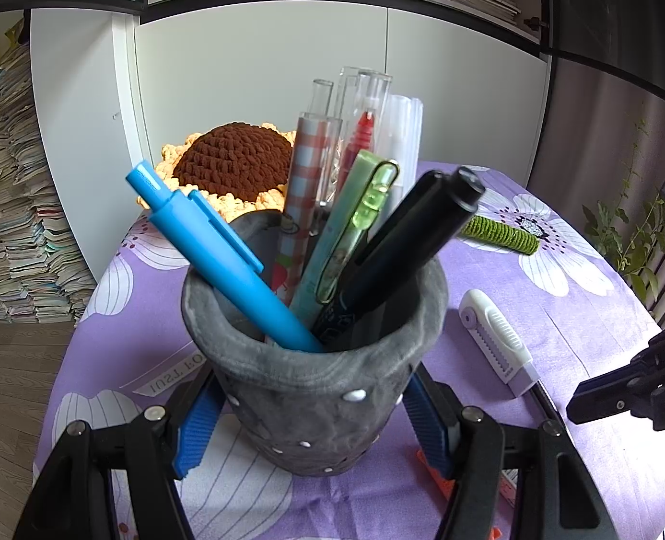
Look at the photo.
From the camera, how far is the blue pen @ (215,249)?
(1) 12.9 cm
(2) 2.8 cm
(3) 6.0 cm
=> 3
From the camera, how far is the grey pen holder @ (316,388)?
(1) 5.0 cm
(2) 3.0 cm
(3) 14.1 cm
(4) 8.4 cm
=> 1
From the camera, how far is pixel (497,166)?
(1) 72.9 cm
(2) 156.4 cm
=> 1
